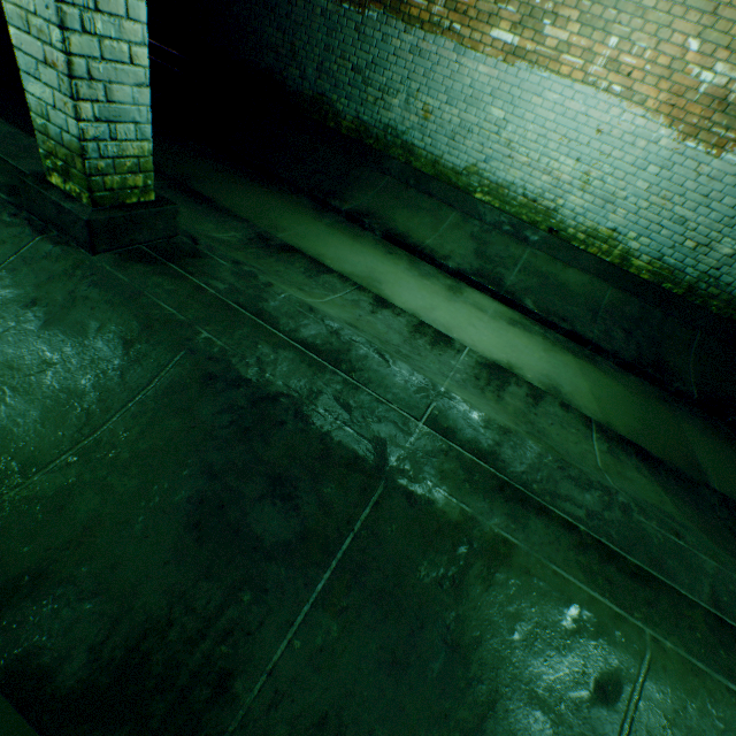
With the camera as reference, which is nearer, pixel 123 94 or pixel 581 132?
pixel 123 94

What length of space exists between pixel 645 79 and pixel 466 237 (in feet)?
8.41

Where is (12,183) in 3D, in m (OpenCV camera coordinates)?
(-2.46, -1.28, 2.55)

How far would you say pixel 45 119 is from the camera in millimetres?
2020

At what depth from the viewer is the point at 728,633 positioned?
1679mm

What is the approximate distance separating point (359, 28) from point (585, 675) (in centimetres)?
741

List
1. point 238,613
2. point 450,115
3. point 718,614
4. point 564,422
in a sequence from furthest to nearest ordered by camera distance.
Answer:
1. point 450,115
2. point 564,422
3. point 718,614
4. point 238,613

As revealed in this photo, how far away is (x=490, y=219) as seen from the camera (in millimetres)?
5680

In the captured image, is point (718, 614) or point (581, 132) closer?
point (718, 614)

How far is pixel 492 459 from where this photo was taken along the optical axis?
2.03 m

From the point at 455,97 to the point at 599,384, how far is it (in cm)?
441

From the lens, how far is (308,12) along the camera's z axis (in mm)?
5605

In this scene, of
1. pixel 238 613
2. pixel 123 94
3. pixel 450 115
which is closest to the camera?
pixel 238 613

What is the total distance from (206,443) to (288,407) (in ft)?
1.37

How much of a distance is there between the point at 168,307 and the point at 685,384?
5.51 m

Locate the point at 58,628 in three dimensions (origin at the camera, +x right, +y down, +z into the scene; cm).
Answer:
(-107, 90, 128)

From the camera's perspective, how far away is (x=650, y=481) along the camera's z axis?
2820 millimetres

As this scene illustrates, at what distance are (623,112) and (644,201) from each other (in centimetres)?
112

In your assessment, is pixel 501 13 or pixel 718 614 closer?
pixel 718 614

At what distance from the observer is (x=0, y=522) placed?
144 cm

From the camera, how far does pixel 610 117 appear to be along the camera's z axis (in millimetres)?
4590

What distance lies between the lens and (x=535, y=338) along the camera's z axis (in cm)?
439

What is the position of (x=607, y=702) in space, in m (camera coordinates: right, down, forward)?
(0.94, 1.30, 1.44)
